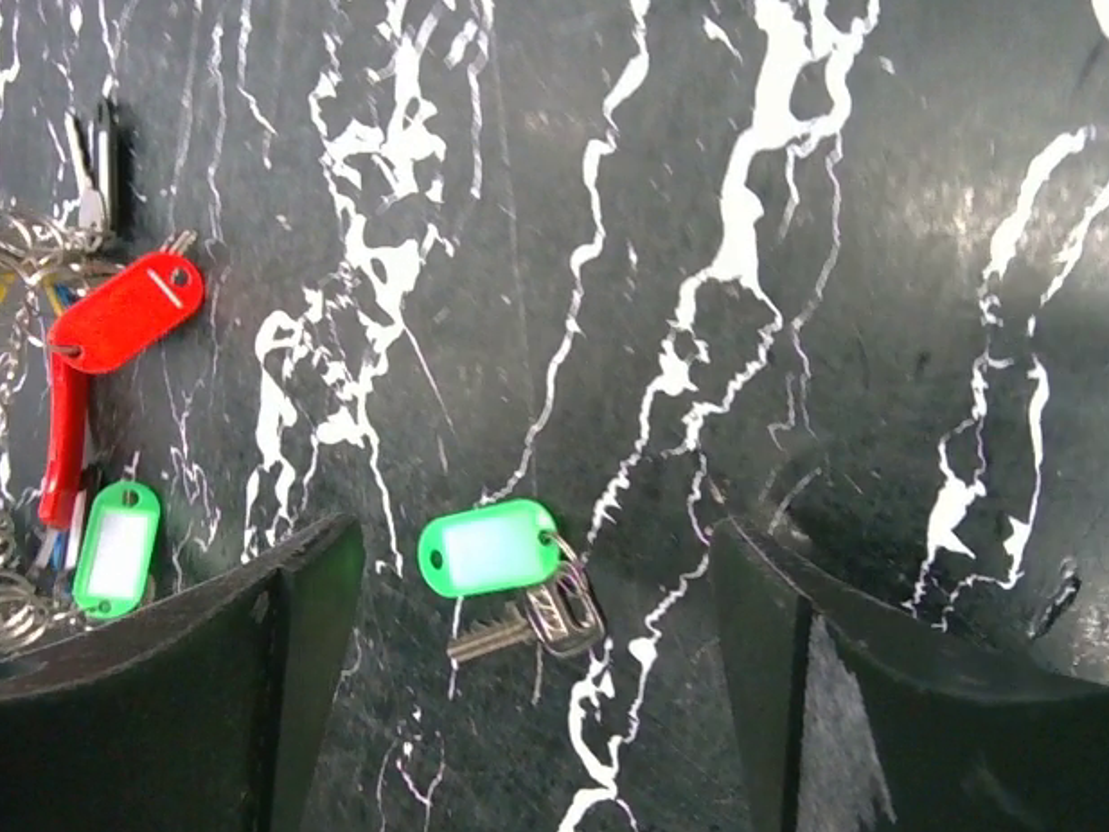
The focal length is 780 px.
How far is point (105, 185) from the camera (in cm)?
27.1
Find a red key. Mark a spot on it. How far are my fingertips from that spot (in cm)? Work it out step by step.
Where the fingertips would meet: at (531, 531), depth ≈ 14.9 cm
Red key: at (130, 313), depth ≈ 25.1 cm
Forward = object depth − fingertip depth = 25.1 − 14.9 = 10.2 cm
Right of the fingertips ≈ -13.5 cm
Down from the fingertips ≈ -5.8 cm
Distance = √(forward² + right² + down²) = √(10.2² + (-13.5)² + (-5.8)²) = 17.9 cm
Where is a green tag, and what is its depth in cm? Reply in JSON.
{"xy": [124, 511], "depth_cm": 27.1}
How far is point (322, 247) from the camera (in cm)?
23.1
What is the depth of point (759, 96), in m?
0.162
